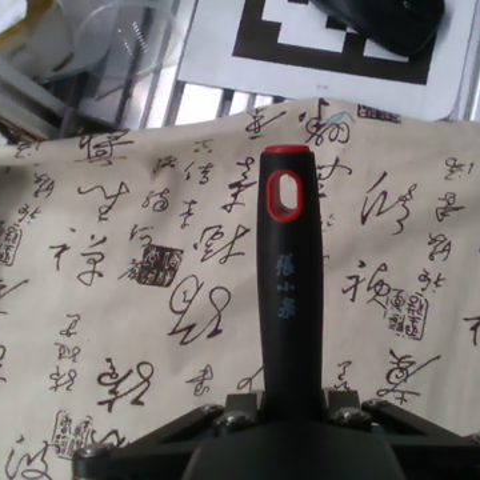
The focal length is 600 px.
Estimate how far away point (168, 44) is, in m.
0.474
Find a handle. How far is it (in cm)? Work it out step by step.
Location: (288, 226)
Opposite edges: (257, 283), (321, 283)
Size in the image = 321 − 257 = 64 px
Actual size ≈ 1.6 cm
Distance = focal length × actual size / size in the image = 600 × 1.6 / 64 = 15.0 cm
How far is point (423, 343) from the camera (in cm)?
41.0
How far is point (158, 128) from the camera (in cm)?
42.7
